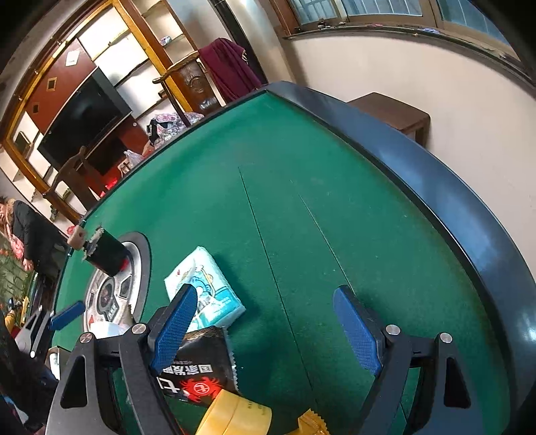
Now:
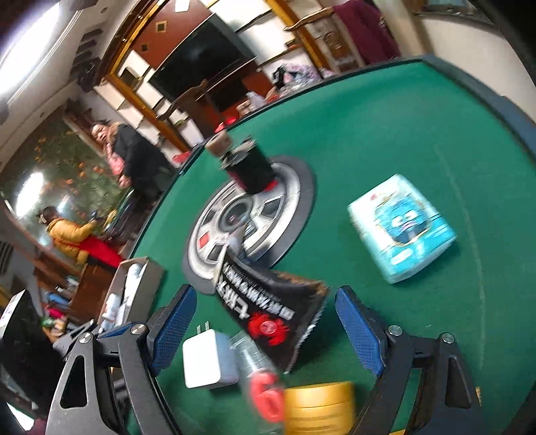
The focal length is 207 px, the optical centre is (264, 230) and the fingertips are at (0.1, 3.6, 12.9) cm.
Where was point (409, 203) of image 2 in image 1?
[200, 279]
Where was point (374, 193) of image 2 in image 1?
[179, 269]
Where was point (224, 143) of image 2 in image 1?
[80, 237]
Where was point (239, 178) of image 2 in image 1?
[98, 265]
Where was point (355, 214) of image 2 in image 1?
[167, 289]
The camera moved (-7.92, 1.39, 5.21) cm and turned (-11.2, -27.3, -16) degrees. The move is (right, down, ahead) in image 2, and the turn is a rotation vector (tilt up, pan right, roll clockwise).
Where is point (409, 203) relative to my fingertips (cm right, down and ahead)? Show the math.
In image 1: (200, 279)
Lens distortion: too large to triangulate
Estimated depth ≈ 12.2 cm
Right of the camera ≈ 10.6 cm
Down from the camera ≈ -2.0 cm
From the fingertips = (right, down, depth) - fingertips = (10.6, -2.0, 12.2) - (0.1, 3.6, 12.9) = (10.5, -5.6, -0.7) cm
Would the fingertips close on that exact spot? no
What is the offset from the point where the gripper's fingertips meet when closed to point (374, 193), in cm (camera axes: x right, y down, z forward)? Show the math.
In image 1: (179, 269)
Lens distortion: too large to triangulate
Estimated depth ≈ 15.0 cm
Right of the camera ≈ 9.0 cm
Down from the camera ≈ -3.0 cm
From the fingertips = (right, down, depth) - fingertips = (9.0, -3.0, 15.0) - (0.1, 3.6, 12.9) = (8.9, -6.6, 2.1) cm
Would the fingertips close on that exact spot? no
